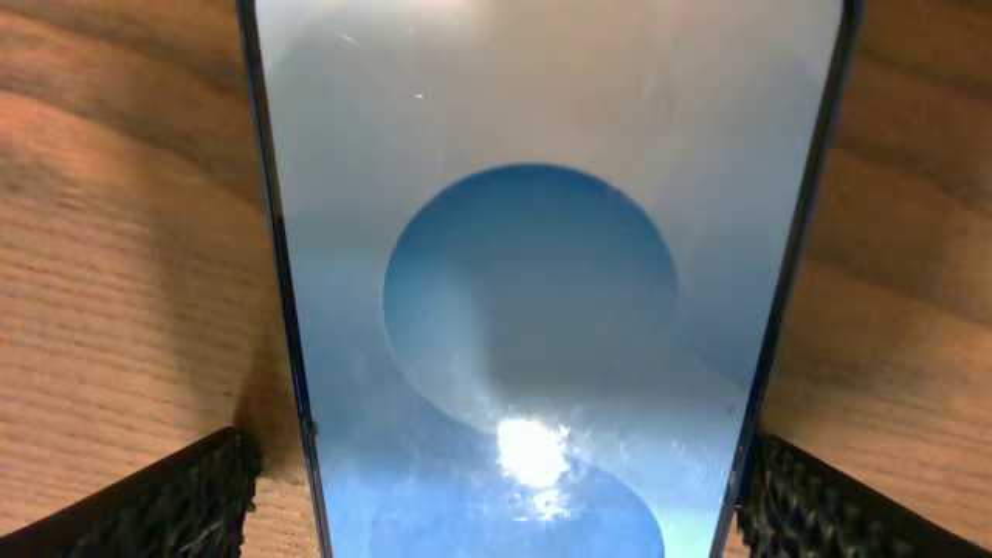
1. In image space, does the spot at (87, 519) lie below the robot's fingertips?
Yes.
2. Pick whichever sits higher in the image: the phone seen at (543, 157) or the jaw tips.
The phone seen at (543, 157).
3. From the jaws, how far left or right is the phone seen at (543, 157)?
Right: 0.7 centimetres.
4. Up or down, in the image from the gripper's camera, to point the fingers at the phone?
Up.
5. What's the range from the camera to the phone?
6.8 centimetres.
